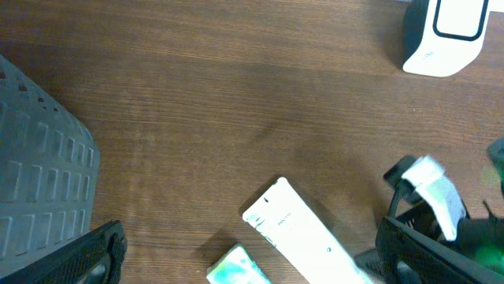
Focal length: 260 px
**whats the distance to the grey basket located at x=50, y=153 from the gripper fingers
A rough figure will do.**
21 centimetres.

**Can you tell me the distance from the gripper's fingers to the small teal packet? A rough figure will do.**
24 centimetres.

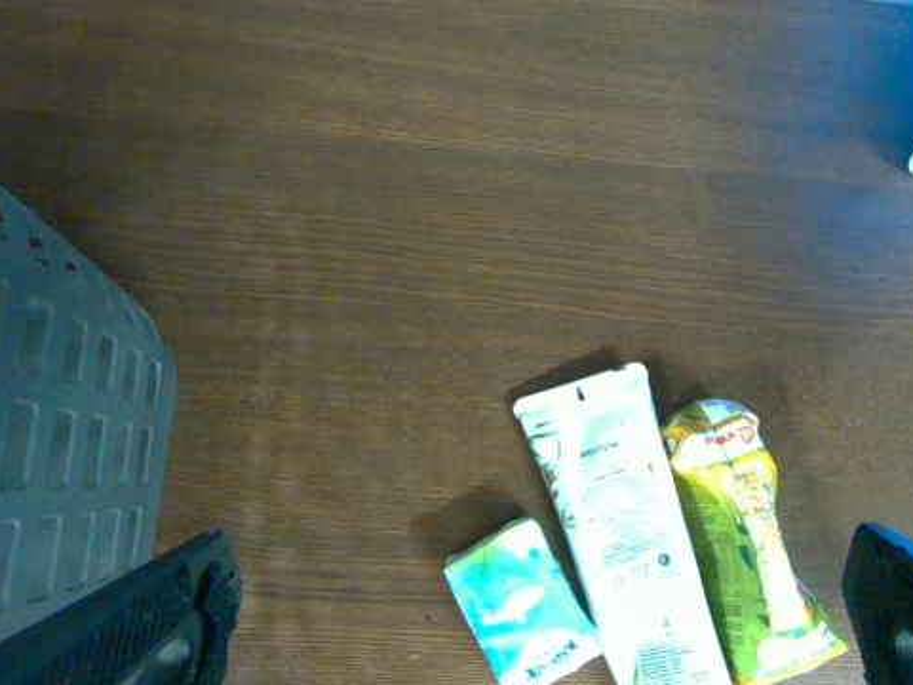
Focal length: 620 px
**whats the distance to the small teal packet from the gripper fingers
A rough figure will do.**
23 centimetres.

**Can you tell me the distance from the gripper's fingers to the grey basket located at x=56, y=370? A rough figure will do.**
21 centimetres.

